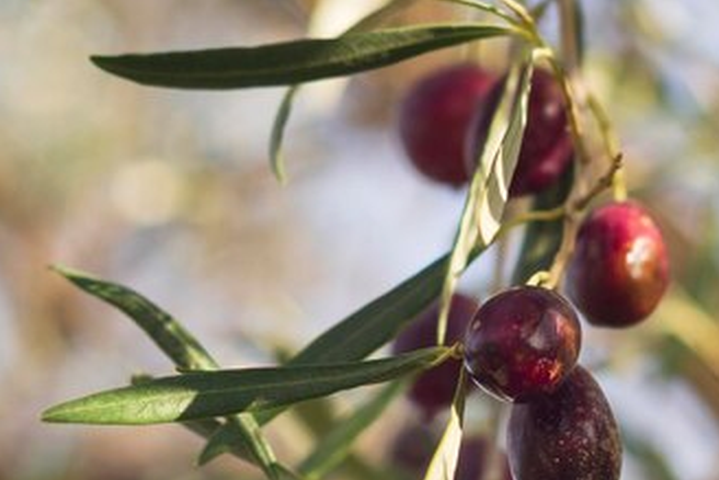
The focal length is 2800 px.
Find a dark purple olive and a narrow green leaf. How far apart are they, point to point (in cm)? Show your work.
Dark purple olive: pixel (566, 450), depth ≈ 36.0 cm
Narrow green leaf: pixel (294, 55), depth ≈ 38.3 cm
Gap across the image ≈ 6.3 cm
Depth gap = 38.3 - 36.0 = 2.3 cm
Distance = sqrt(gap across the image^2 + depth gap^2) = sqrt(6.3^2 + 2.3^2) = 6.7 cm
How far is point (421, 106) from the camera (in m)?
0.456
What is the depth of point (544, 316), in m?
0.355
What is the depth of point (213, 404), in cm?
35.6
